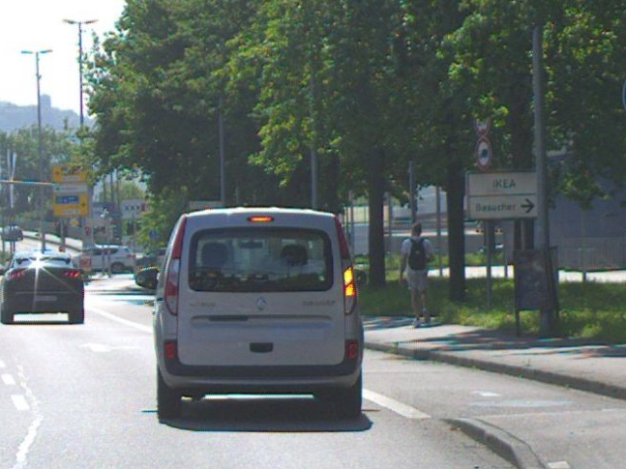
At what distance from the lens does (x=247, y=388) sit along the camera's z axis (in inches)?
1098

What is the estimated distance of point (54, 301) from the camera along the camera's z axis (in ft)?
244

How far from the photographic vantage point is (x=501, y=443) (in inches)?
970

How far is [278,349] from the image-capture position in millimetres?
27271

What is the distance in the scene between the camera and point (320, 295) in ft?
89.7

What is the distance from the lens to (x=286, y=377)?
27.3m

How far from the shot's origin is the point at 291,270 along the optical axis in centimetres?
2745

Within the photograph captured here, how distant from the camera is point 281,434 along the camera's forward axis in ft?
84.0

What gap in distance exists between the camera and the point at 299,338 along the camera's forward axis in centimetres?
2727
